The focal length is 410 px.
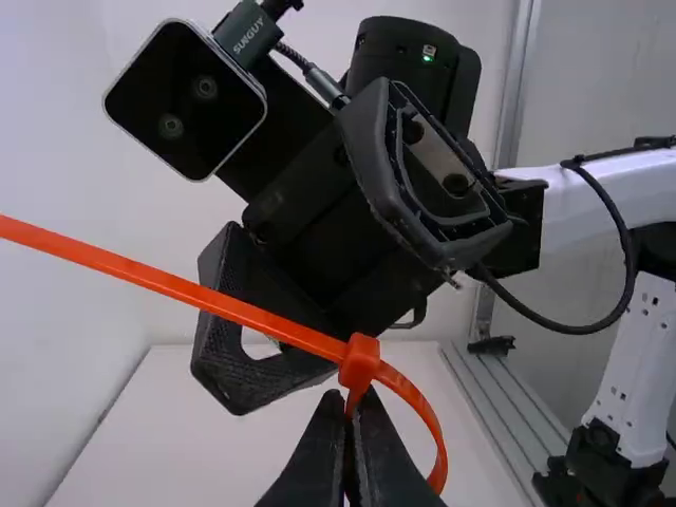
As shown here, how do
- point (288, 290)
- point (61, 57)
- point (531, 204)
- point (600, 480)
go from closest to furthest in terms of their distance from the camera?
1. point (288, 290)
2. point (531, 204)
3. point (600, 480)
4. point (61, 57)

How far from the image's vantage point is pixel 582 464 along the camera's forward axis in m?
0.456

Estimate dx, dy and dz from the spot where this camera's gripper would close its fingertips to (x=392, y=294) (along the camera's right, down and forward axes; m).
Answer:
(0.016, -0.021, 0.059)

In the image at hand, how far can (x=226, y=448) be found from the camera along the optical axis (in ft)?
2.203

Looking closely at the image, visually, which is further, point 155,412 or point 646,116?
point 646,116

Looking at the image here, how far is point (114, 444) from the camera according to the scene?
0.673m

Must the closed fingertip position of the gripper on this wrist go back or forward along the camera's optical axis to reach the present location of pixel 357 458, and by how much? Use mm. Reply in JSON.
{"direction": "back", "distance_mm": 32}

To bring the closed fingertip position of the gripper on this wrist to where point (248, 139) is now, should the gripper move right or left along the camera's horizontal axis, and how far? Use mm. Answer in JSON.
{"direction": "left", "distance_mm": 40}

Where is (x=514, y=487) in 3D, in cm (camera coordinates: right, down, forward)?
(25.2, 34.5, 61.3)

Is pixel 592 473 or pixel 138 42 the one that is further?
pixel 138 42

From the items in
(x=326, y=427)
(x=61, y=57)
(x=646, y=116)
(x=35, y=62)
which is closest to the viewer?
(x=326, y=427)

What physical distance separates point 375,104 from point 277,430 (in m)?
0.706

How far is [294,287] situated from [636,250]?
38.7 cm

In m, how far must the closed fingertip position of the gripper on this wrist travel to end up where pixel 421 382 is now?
0.816

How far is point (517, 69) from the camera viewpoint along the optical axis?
80.9 cm

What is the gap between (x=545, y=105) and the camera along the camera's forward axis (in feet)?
2.785

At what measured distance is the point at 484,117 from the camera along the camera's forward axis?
2.816 ft

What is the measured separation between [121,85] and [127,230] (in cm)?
83.4

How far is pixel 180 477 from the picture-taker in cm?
61.3

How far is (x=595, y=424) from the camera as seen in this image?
443 millimetres

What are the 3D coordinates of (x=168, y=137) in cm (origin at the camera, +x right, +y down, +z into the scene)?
(-6.4, -4.3, 14.7)

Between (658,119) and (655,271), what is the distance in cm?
68.4

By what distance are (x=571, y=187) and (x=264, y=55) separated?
0.719ft

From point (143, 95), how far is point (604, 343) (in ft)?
4.021

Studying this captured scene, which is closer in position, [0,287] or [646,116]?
[0,287]

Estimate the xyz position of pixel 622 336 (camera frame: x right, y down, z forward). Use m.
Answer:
(0.280, 0.080, 0.415)

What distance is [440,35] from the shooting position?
209 mm
